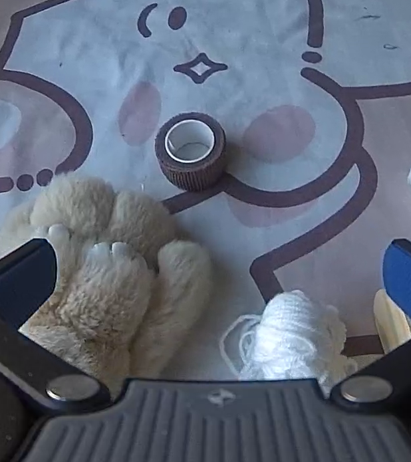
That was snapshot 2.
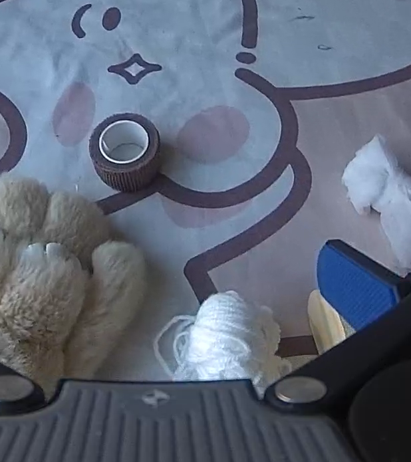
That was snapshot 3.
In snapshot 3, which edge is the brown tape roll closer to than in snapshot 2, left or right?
Left.
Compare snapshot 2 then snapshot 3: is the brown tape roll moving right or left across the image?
Left.
